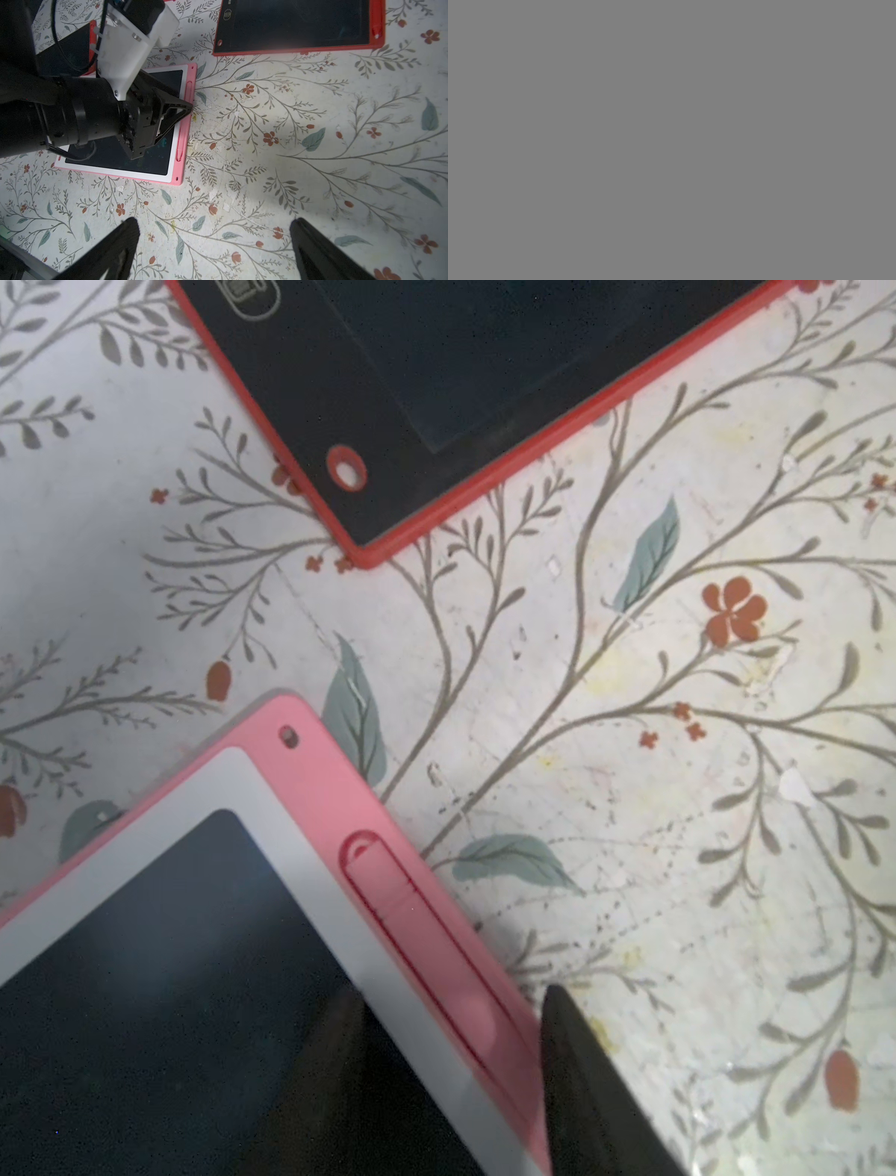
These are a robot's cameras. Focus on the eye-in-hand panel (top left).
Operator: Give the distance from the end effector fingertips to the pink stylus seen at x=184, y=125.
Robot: 17.1 cm.
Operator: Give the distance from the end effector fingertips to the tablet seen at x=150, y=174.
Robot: 17.9 cm.
